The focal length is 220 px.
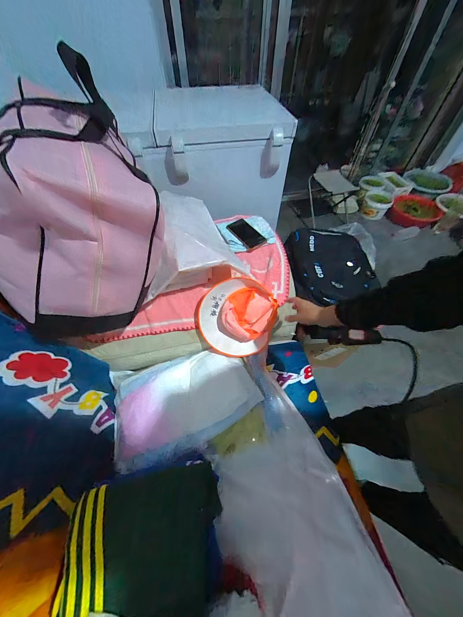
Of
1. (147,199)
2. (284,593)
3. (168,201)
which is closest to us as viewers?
(147,199)

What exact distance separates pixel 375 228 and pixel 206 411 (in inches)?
77.73

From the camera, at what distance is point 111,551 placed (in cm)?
39.2

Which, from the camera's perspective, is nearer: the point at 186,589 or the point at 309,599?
the point at 186,589

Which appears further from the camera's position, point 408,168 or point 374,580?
point 408,168

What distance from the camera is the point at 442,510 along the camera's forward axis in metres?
0.375

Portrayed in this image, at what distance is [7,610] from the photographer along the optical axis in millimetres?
330

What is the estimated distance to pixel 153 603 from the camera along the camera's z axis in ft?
1.159

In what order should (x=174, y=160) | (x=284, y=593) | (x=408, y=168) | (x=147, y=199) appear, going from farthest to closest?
(x=408, y=168)
(x=174, y=160)
(x=284, y=593)
(x=147, y=199)

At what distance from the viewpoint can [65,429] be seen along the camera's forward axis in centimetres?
50.6

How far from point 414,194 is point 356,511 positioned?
7.724 feet

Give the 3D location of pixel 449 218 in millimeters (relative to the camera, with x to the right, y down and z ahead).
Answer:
(1690, -694, 1718)

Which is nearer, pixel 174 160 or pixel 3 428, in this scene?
pixel 3 428

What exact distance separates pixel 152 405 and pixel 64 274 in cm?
40.0

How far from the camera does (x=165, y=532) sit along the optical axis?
43.1 cm

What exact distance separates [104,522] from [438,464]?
24.65 inches

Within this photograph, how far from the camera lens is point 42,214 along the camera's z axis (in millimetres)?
323

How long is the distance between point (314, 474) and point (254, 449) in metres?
0.165

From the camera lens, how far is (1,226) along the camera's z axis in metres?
0.342

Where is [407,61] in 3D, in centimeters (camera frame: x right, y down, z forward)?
(122.5, -171.4, 154.1)

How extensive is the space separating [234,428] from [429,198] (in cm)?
240.8

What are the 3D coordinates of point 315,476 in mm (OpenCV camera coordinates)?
(216, 430, 566)

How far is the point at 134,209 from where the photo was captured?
14.53 inches
